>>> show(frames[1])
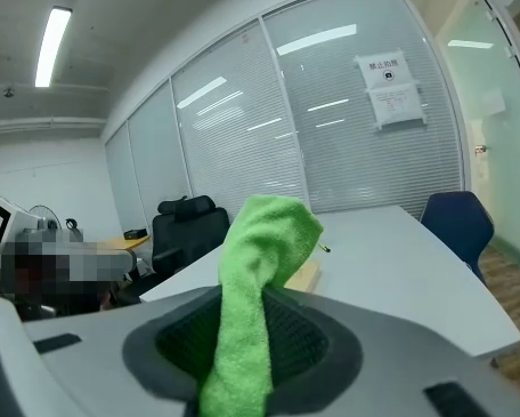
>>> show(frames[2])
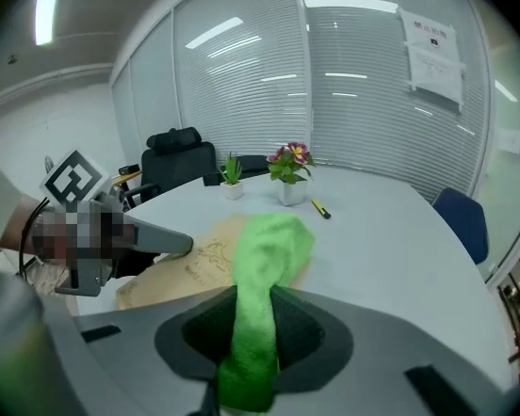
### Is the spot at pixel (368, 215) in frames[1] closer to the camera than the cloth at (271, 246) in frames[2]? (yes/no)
No.

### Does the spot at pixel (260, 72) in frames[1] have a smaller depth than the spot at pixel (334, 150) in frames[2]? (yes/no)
No.

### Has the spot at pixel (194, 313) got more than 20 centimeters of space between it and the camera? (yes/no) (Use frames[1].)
No.

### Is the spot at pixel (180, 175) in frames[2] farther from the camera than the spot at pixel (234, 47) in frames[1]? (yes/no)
No.

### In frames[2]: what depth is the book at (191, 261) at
About 16 centimeters.

